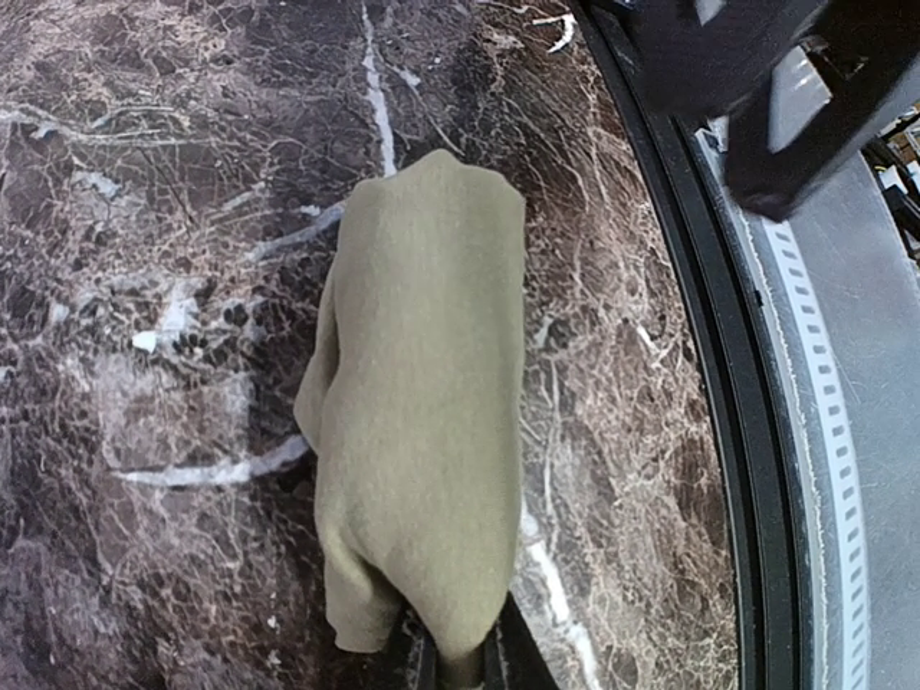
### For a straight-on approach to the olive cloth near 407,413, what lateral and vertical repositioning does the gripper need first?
0.3 inches left and 1.8 inches up

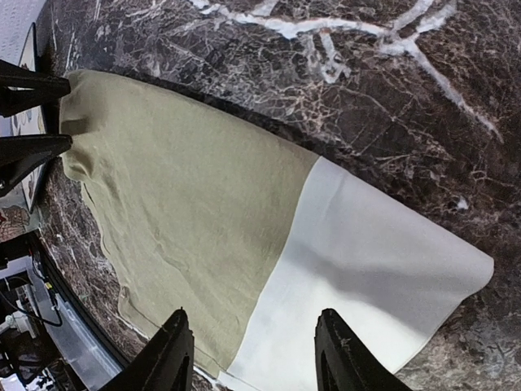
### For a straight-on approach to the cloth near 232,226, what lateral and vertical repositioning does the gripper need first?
0.4 inches left and 0.8 inches up

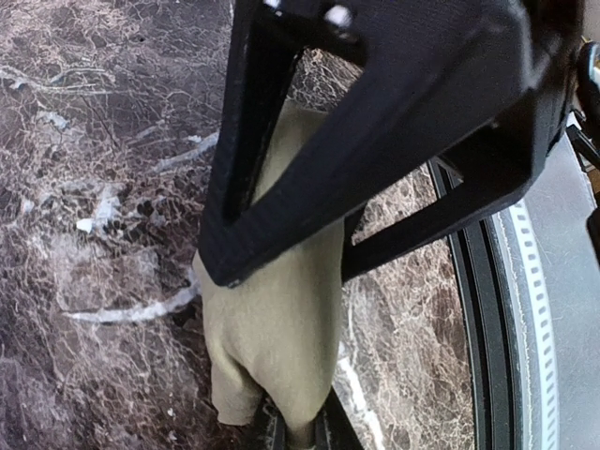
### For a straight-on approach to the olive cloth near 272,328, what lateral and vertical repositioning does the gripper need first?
0.3 inches left and 1.4 inches up

